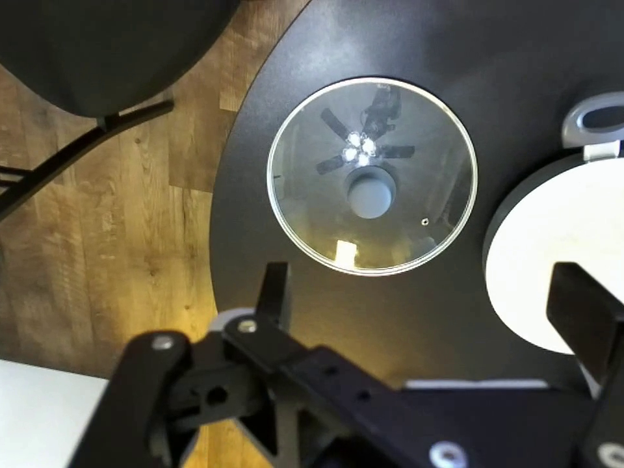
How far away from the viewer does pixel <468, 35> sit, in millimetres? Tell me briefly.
515 millimeters.
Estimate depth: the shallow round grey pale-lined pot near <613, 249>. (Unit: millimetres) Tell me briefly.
Roughly 540 millimeters.
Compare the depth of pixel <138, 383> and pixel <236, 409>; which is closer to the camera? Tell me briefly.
It's pixel <138, 383>.
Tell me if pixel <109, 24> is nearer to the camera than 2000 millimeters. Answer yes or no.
yes
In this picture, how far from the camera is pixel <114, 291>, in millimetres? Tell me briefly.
Around 1734 millimeters.
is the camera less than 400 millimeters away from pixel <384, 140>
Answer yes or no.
no
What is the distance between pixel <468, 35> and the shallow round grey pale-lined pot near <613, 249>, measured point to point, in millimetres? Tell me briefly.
My estimate is 297 millimeters.
